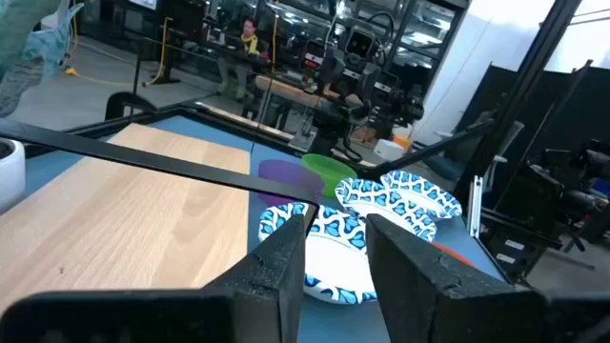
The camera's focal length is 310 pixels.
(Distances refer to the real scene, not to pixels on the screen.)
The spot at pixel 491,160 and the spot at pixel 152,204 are 28.2 inches apart.
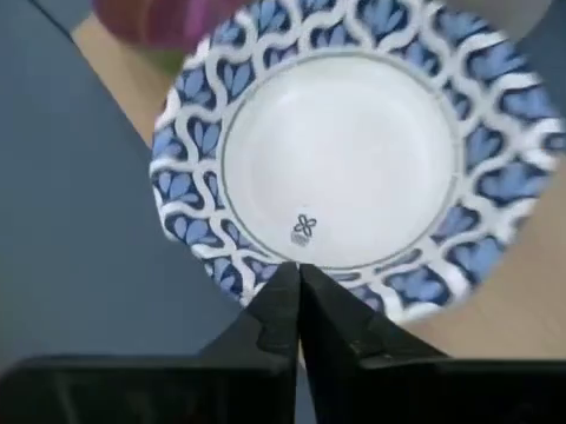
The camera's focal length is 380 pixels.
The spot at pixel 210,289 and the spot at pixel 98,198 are 5.4 inches apart.
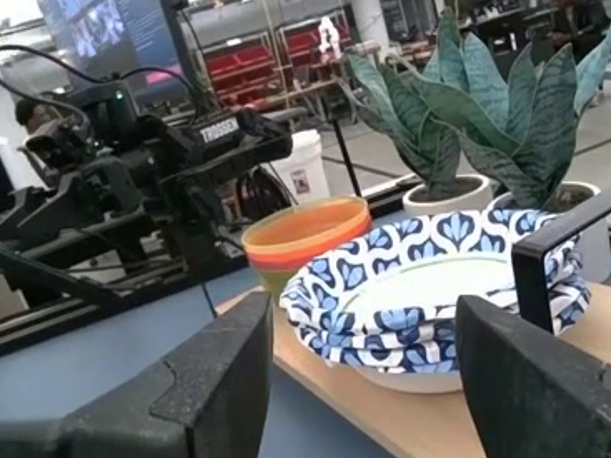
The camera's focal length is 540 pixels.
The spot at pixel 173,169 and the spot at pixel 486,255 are 17.4 inches apart.
